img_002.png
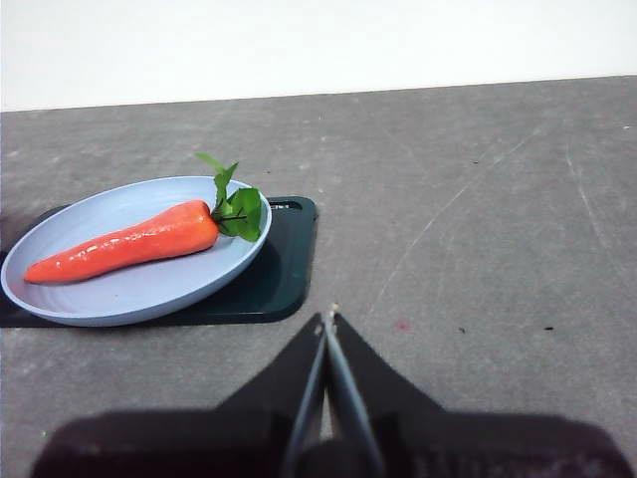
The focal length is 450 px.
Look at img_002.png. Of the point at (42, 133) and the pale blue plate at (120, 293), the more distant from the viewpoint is the point at (42, 133).
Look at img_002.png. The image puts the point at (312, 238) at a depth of 37.0 cm.
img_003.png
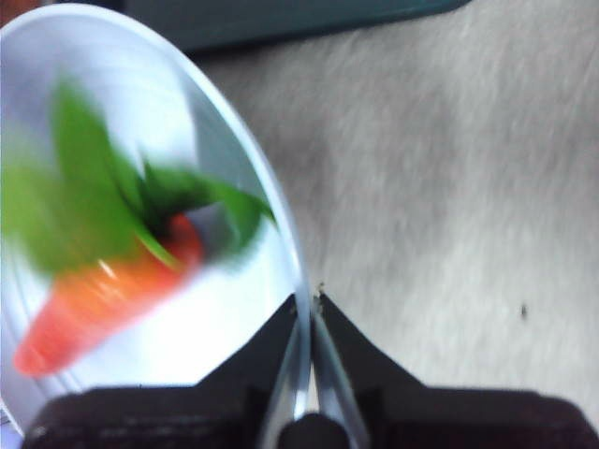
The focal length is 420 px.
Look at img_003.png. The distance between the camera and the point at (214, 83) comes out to 23.7 cm.
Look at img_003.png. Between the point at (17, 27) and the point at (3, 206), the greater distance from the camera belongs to the point at (3, 206).
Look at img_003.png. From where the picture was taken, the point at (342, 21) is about 19.9 cm away.
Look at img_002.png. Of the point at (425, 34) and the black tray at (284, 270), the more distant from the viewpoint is the point at (425, 34).
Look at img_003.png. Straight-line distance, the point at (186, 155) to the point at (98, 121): 4.1 cm.
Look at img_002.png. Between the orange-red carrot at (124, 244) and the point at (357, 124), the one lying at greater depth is the point at (357, 124).
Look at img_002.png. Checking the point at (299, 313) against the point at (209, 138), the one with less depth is the point at (299, 313).
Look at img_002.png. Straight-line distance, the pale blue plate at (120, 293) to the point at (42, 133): 46.2 cm.
